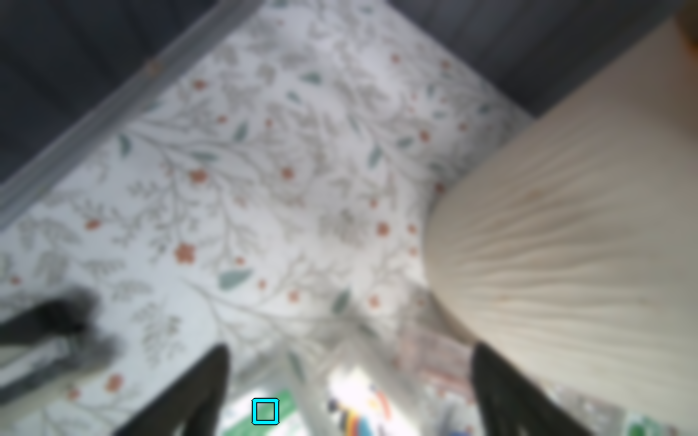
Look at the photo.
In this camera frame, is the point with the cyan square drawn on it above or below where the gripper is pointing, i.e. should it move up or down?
down
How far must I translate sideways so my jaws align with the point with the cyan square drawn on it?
63 millimeters to the left
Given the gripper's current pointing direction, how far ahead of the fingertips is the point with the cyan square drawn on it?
44 millimeters
